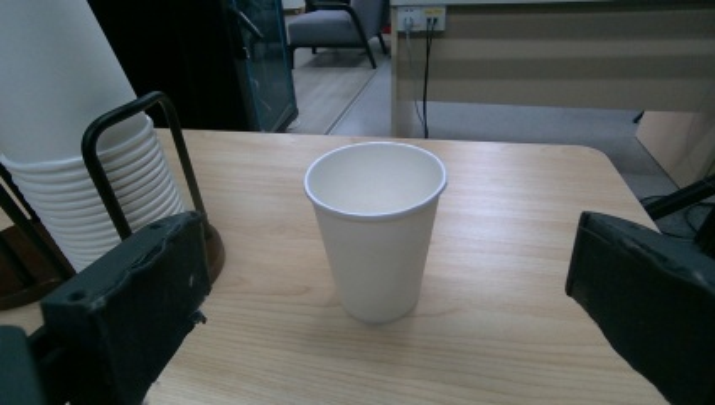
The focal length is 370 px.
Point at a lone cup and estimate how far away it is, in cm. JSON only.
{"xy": [376, 228], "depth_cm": 17.0}
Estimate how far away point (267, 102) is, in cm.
175.7
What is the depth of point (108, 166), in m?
0.192
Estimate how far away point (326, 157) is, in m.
0.212
